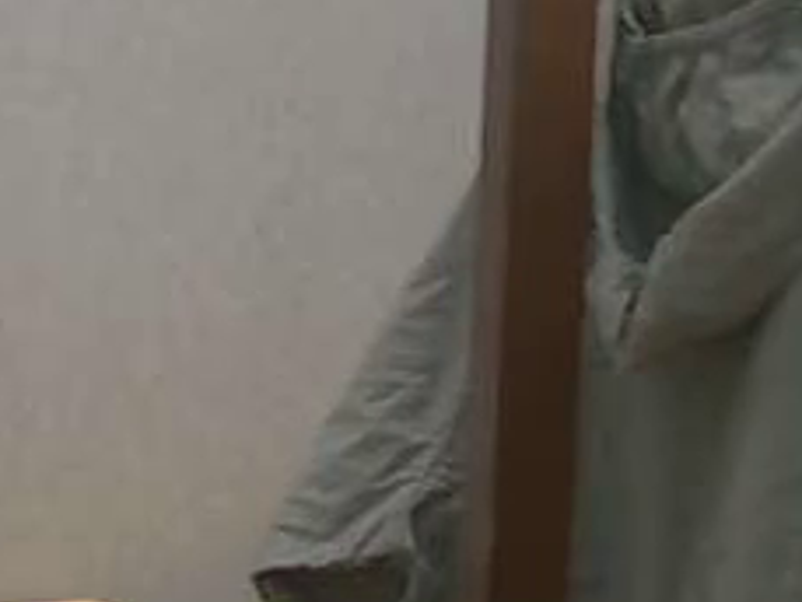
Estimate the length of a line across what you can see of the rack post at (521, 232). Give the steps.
Physical size ≈ 4.3 cm
Edges: (480, 231), (585, 236)
Size in the image = √((585 − 480)² + (236 − 231)²) = 105 px
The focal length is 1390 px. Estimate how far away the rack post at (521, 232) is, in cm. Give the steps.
Depth = focal length × physical size / size in the image = 1390 × 4.3 / 105 = 56.9 cm
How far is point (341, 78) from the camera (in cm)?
228.1
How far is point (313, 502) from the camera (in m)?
0.742
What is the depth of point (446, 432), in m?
0.743
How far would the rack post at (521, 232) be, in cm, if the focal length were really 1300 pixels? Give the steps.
Depth = focal length × physical size / size in the image = 1300 × 4.3 / 105 = 53.2 cm
